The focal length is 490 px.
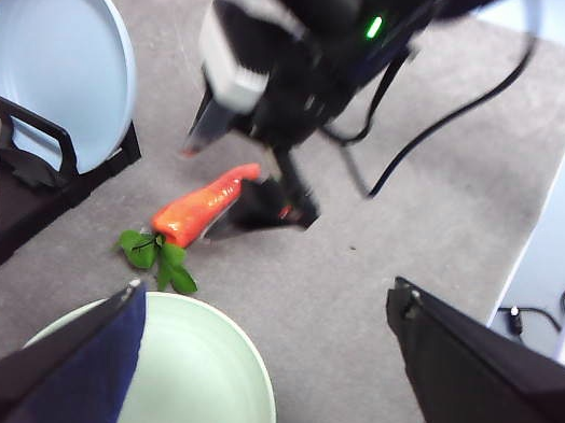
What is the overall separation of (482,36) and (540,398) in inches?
30.58

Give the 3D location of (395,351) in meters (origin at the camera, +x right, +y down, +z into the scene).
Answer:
(0.090, 0.112, 0.399)

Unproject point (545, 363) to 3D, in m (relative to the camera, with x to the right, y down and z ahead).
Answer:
(0.046, 0.027, 0.088)

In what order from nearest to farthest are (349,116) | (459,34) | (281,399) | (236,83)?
(236,83)
(281,399)
(349,116)
(459,34)

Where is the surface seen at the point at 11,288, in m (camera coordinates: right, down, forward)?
(-0.235, 0.067, 0.423)

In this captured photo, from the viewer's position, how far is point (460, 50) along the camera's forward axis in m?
0.715

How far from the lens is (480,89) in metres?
0.650

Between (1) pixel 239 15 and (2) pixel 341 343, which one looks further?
(2) pixel 341 343

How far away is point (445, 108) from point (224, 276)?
367mm

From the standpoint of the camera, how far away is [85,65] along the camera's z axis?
1.565 feet

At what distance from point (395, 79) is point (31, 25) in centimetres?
44.1

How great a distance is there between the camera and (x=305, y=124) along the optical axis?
12.65 inches

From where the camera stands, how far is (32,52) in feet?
1.629

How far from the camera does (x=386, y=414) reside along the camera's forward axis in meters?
0.366

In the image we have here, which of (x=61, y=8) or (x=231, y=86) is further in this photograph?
(x=61, y=8)

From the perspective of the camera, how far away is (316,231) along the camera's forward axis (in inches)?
18.85

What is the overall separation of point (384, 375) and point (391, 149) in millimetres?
272

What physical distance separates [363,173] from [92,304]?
30.4 centimetres

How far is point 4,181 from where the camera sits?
49.8 cm

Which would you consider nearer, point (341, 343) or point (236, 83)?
point (236, 83)

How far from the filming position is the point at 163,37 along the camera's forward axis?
71.4cm

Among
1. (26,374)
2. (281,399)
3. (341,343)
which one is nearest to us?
(26,374)
